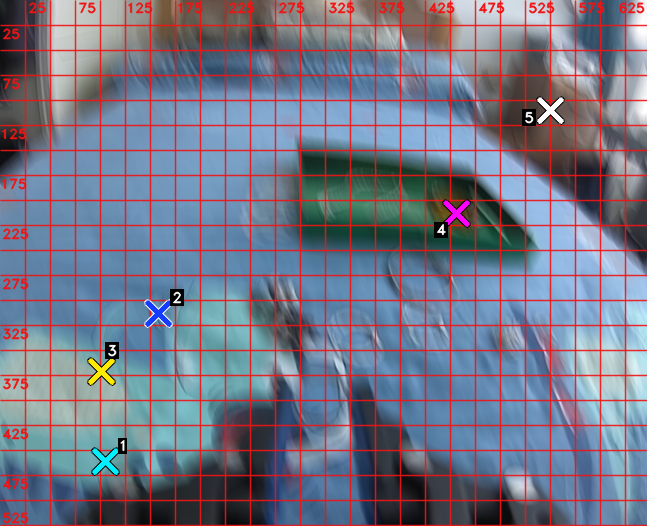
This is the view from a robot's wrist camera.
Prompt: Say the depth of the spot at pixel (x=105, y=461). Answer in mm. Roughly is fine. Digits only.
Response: 170

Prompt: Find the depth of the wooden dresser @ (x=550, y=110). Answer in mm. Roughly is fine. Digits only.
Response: 1485

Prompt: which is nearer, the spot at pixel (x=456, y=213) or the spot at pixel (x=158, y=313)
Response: spot at pixel (x=158, y=313)

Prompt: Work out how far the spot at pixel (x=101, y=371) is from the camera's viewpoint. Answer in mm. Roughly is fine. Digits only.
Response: 222

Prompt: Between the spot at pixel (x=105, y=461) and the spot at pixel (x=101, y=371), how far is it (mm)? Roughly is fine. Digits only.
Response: 75

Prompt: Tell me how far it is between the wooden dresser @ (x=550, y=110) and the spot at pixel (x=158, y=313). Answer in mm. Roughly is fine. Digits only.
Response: 2030

